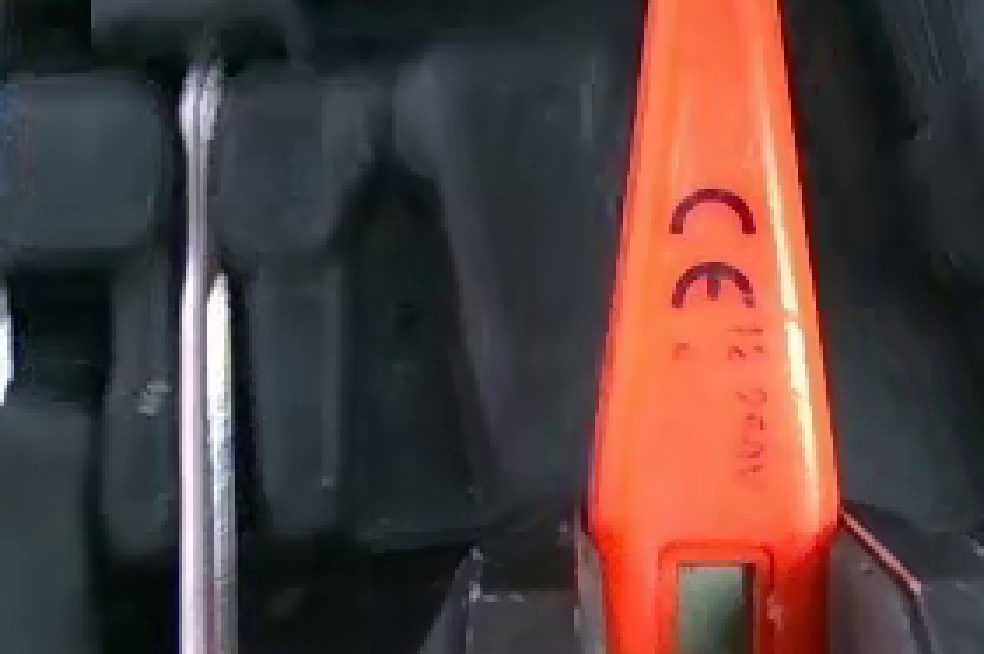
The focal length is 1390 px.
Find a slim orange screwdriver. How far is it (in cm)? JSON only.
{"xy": [716, 456], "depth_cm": 9.3}
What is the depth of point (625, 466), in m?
0.093
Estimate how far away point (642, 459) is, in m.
0.093
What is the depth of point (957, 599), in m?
0.078
